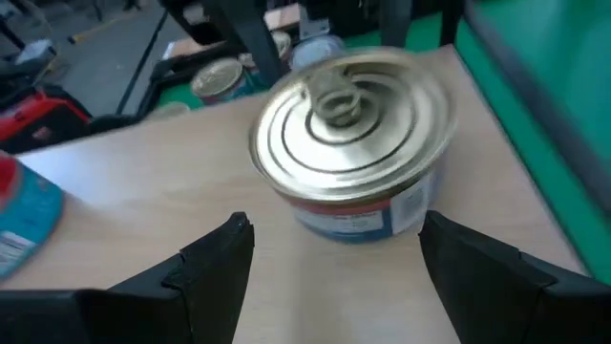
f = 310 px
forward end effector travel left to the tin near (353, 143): 1 inch
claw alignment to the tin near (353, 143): 0 inches to the right; 1 inch up
